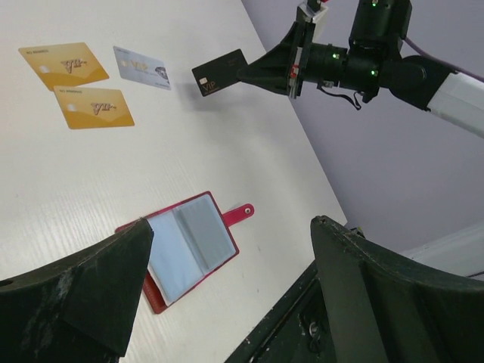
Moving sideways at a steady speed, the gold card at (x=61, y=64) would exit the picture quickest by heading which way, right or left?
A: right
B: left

B

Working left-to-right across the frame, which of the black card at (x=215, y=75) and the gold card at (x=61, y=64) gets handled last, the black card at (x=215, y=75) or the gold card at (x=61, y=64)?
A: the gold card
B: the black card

B

